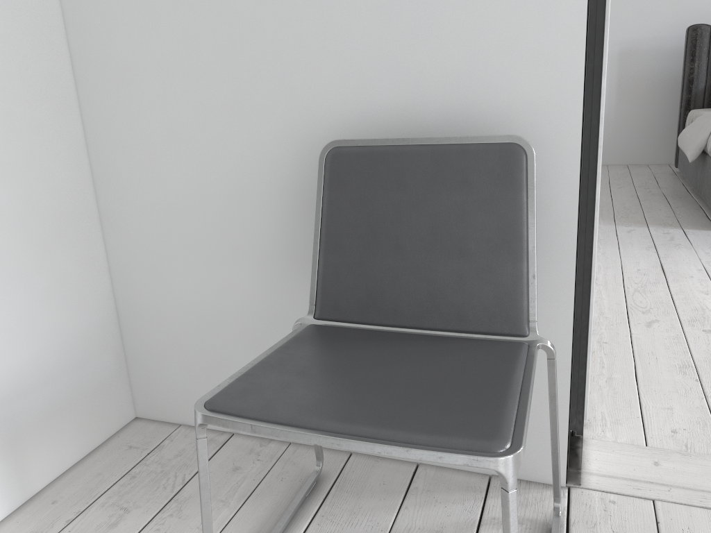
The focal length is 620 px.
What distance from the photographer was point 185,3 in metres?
1.37

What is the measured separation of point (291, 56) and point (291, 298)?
1.84 ft

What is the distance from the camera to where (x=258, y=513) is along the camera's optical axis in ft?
4.49

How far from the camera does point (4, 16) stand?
135 centimetres

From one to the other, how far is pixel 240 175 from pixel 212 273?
274 millimetres

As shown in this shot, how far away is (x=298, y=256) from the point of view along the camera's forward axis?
1462 mm

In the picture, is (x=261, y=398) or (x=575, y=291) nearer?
(x=261, y=398)

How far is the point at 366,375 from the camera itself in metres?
0.99

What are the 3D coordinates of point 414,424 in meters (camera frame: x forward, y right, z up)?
(0.83, 0.08, -0.22)

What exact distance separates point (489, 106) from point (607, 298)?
5.11ft

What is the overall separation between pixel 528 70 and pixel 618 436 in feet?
3.16

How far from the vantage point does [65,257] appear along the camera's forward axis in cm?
154

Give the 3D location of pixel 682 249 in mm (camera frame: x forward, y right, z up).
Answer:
(3061, 1627, 74)

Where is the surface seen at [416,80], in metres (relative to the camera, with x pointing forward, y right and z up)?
(1.25, 0.12, 0.37)

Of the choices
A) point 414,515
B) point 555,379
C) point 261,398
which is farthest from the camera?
point 414,515

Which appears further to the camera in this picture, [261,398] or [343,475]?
[343,475]

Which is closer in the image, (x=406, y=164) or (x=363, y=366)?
(x=363, y=366)

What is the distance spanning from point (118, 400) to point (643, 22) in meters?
5.42

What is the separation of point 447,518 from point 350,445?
63cm

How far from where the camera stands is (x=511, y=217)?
1.11m

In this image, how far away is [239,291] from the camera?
5.08ft

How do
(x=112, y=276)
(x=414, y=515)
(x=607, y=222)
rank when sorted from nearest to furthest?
1. (x=414, y=515)
2. (x=112, y=276)
3. (x=607, y=222)

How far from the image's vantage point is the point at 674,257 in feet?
9.65
